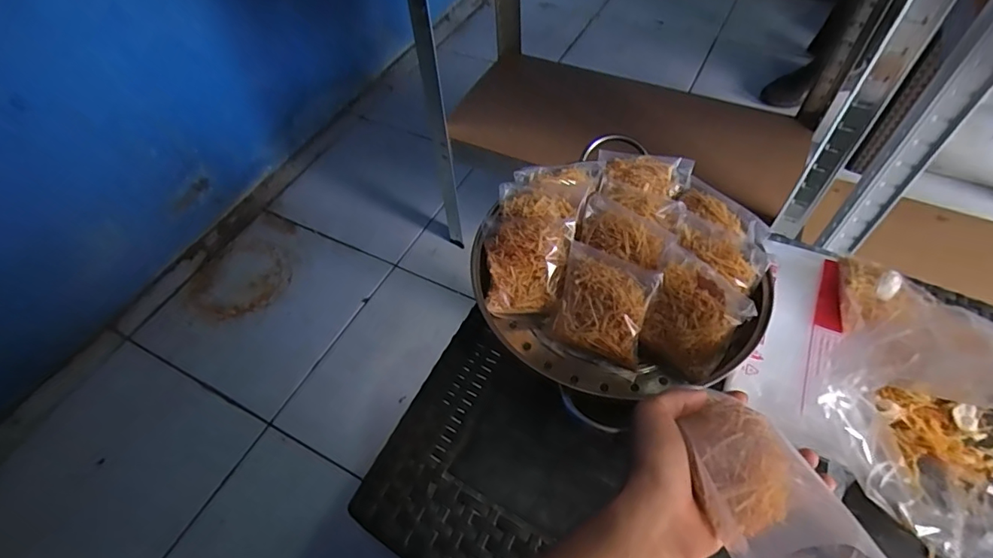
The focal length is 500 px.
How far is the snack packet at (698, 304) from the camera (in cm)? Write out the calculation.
Edge pixels: (716, 271), (660, 365)
Actual span ≈ 9.5 cm
Span in pixels = √((716 - 660)² + (365 - 271)²) = 109 px
Depth = focal length × actual span / span in pixels = 500 × 9.5 / 109 = 43.6 cm
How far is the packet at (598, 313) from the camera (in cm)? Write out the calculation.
Edge pixels: (617, 257), (593, 354)
Actual span ≈ 9.1 cm
Span in pixels = √((617 - 593)² + (354 - 257)²) = 100 px
Depth = focal length × actual span / span in pixels = 500 × 9.1 / 100 = 45.5 cm
